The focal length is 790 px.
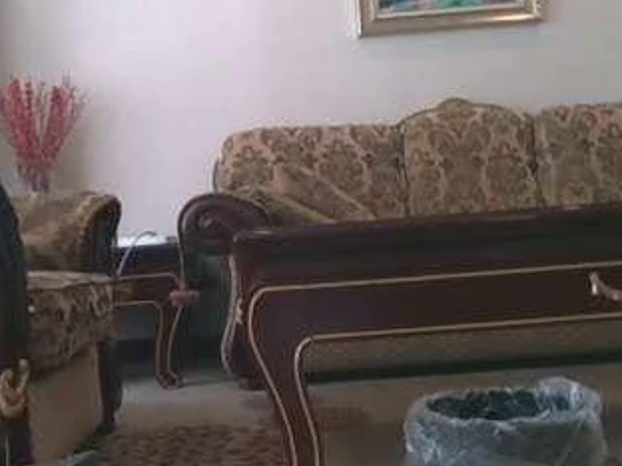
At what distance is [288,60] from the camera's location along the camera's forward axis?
3454mm

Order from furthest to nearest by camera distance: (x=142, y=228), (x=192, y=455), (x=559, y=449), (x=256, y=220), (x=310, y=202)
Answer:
(x=142, y=228) > (x=310, y=202) > (x=256, y=220) > (x=192, y=455) > (x=559, y=449)

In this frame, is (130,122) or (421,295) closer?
(421,295)

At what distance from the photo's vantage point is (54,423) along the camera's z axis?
150.0 centimetres

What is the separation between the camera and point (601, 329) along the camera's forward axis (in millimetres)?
2591

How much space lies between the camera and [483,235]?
1.370 metres

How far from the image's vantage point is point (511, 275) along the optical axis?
54.54 inches

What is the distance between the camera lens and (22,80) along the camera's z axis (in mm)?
3379

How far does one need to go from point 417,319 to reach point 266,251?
0.288 meters

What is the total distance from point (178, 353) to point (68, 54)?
4.961ft

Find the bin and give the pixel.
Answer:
[505,449]

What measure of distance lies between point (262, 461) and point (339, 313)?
1.694ft

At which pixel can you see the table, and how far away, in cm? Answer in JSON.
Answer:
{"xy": [533, 265], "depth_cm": 138.8}

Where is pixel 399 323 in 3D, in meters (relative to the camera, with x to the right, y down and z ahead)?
(0.150, 0.159, 1.372)

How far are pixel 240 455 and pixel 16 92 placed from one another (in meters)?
2.046

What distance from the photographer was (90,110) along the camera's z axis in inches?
133.75

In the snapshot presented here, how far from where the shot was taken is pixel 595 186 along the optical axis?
3.112 meters

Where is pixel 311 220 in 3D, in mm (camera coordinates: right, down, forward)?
(-3, -38, 2548)

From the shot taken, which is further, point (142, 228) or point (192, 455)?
point (142, 228)
